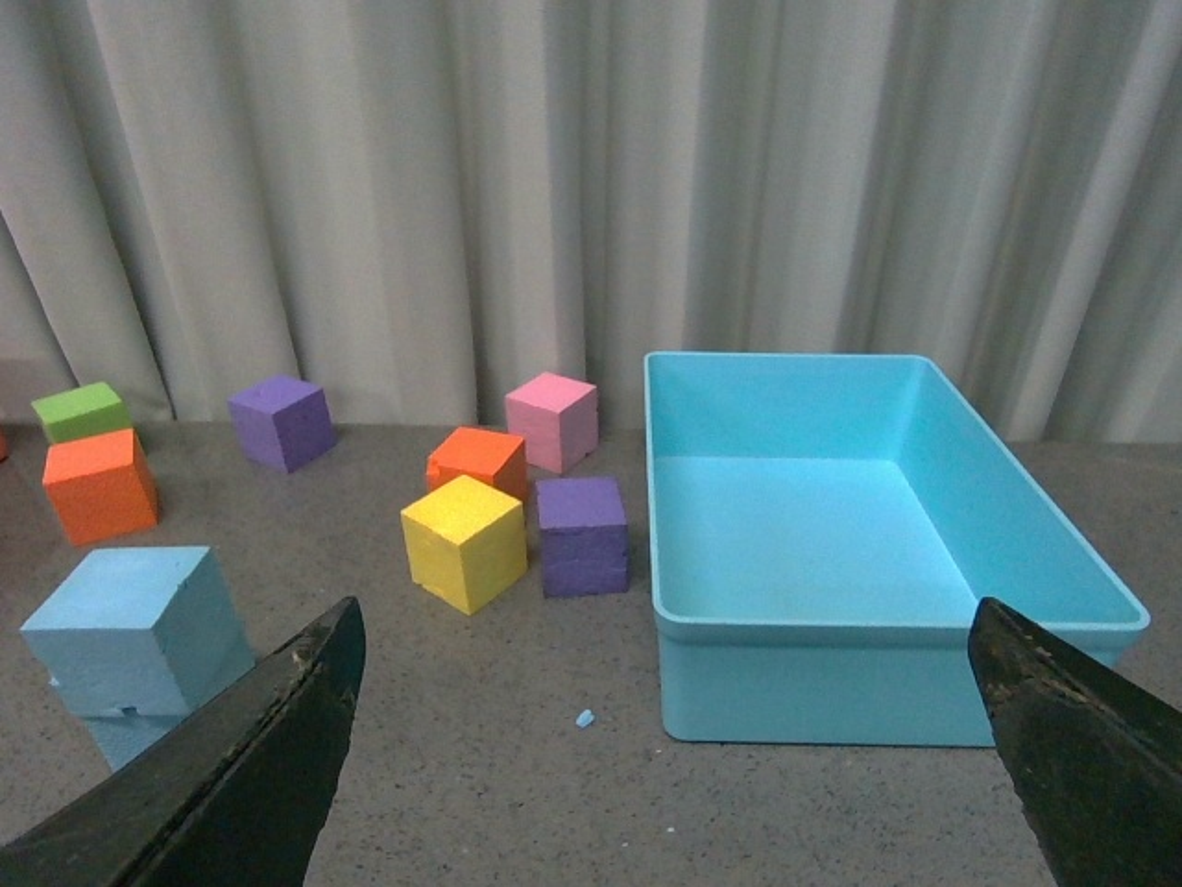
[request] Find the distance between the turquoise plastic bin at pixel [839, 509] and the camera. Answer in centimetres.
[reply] 59.7 centimetres.
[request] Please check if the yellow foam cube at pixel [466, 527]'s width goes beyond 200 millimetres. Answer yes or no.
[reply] No.
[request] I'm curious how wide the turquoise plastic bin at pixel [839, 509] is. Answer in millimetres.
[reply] 279 millimetres.
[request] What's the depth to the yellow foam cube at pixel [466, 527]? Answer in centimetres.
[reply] 47.6 centimetres.
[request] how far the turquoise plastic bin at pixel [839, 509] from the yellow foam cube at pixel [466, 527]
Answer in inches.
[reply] 12.1 inches.
